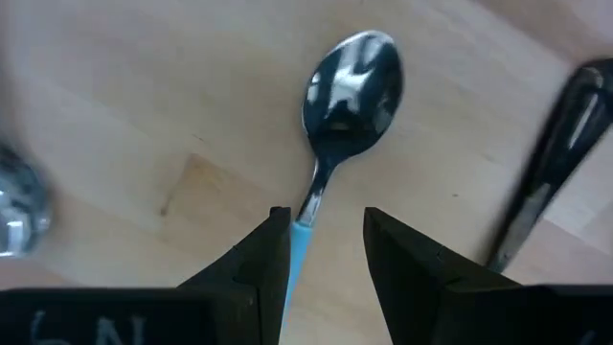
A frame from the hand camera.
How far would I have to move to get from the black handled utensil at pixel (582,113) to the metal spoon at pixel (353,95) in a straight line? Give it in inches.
2.9 inches
